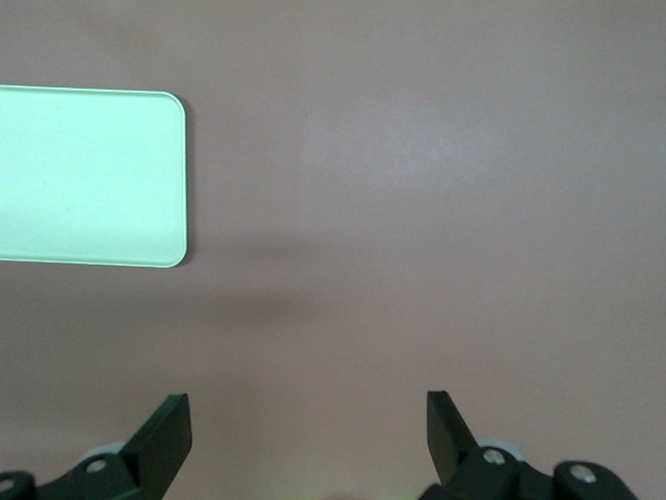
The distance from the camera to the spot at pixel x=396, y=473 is 0.686 m.
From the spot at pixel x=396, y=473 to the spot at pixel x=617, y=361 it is 0.408 m.
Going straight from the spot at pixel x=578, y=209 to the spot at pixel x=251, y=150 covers 0.508 m.
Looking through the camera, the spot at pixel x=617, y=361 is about 0.647 m away.
